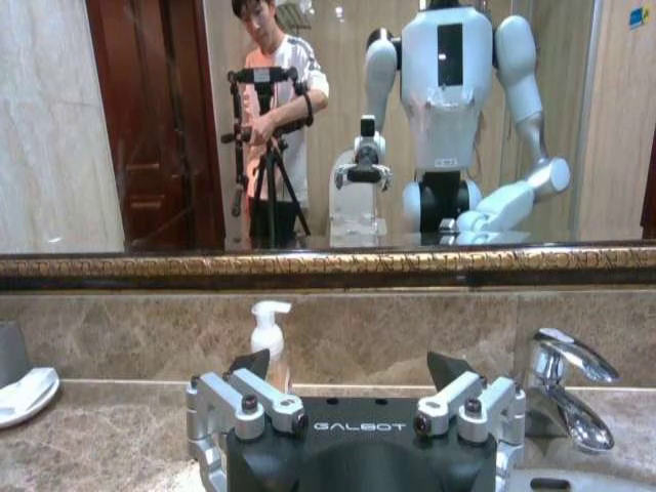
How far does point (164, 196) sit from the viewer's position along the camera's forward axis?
5.436 ft

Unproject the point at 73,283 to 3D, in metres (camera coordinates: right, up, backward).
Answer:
(-0.431, -0.037, -0.563)

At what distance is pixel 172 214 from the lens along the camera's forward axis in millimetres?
1676

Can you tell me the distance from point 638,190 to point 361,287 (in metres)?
1.677

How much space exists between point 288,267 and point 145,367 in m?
0.275

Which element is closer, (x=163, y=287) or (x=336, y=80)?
(x=163, y=287)

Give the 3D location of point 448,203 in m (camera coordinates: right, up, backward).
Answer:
(0.384, 0.120, -1.059)

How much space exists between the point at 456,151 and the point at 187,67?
1.270 m

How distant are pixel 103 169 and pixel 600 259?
120.8 centimetres

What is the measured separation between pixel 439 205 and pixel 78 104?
3.508 ft

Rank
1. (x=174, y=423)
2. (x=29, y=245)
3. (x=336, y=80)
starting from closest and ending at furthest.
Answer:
(x=174, y=423) → (x=29, y=245) → (x=336, y=80)

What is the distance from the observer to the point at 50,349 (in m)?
0.570

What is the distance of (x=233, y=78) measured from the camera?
1.365 metres

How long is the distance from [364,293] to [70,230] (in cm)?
81.9

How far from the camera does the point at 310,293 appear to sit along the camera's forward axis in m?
0.557

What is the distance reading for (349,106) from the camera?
2.500 m

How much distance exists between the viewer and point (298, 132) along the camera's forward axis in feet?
4.933

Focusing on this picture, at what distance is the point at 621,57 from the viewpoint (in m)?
1.582

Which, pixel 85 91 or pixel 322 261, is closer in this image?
pixel 322 261

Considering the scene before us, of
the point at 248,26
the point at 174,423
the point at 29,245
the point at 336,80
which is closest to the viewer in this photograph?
the point at 174,423

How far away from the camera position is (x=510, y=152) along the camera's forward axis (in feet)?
7.709

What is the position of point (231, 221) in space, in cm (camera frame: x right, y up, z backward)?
(-49.0, 12.0, -168.3)

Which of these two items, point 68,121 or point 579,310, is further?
point 68,121
